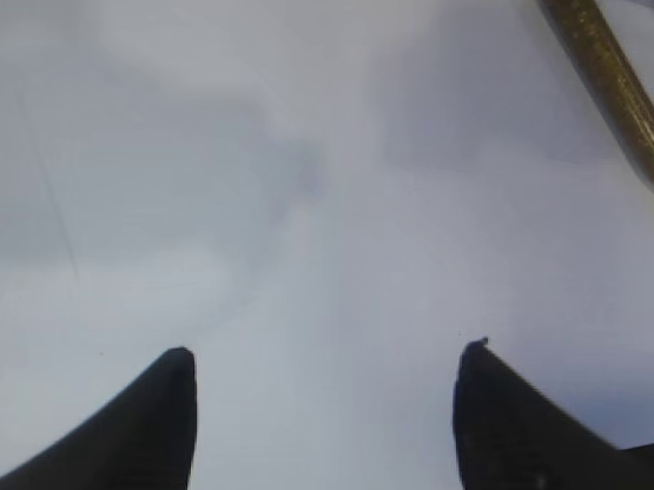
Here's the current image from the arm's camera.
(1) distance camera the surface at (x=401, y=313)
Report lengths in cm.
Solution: approx. 24 centimeters
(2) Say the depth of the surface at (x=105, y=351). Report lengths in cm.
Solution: approx. 24 centimeters
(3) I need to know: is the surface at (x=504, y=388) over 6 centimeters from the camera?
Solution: yes
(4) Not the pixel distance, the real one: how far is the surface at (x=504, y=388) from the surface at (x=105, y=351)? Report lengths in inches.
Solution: approx. 7 inches
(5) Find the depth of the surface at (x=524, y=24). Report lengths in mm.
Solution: approx. 225 millimeters
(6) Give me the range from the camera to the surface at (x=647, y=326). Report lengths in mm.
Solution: approx. 249 millimeters
